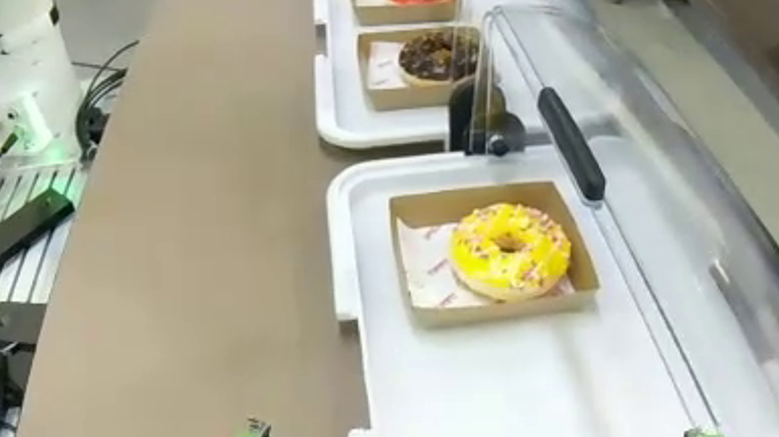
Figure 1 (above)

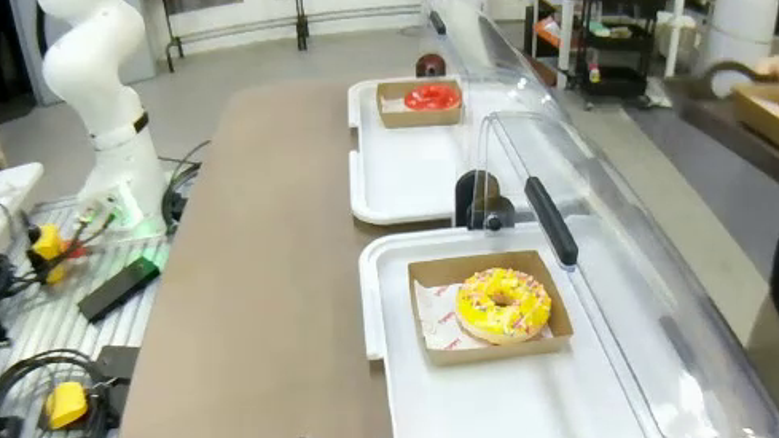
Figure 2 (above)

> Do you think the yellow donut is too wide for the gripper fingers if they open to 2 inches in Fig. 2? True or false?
true
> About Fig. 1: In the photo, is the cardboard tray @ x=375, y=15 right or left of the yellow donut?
left
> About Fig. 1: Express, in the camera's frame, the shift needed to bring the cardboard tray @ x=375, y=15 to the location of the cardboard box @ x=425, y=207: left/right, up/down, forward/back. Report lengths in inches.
3 inches to the right, 10 inches down and 11 inches back
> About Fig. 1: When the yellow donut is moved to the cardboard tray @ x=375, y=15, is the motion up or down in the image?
up
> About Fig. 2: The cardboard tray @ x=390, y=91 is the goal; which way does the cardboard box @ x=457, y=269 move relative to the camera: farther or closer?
farther
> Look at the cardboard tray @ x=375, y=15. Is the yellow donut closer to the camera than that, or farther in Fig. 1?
closer
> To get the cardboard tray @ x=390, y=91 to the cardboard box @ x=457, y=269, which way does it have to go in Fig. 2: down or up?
down
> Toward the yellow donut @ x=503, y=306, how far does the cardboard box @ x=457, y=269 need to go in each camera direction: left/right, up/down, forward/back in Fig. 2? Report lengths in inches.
2 inches to the right, 2 inches down and 2 inches back
